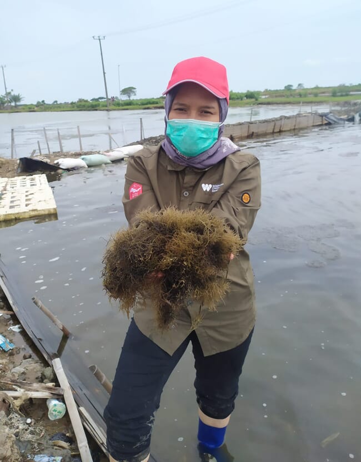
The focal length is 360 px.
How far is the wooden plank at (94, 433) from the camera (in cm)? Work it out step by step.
Edge pixels: (78, 408), (106, 445)
Physical size ≈ 36.6 cm
Size in pixels = sqrt((106 - 78)^2 + (445 - 408)^2) = 46 px
Distance from the camera = focal length * physical size / size in pixels = 360 * 36.6 / 46 = 286.4 cm
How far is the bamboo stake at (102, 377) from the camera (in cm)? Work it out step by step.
Edge pixels: (90, 365), (111, 392)
Physical size ≈ 32.5 cm
Size in pixels = sqrt((111 - 90)^2 + (392 - 365)^2) = 34 px
Distance from the camera = focal length * physical size / size in pixels = 360 * 32.5 / 34 = 344.1 cm
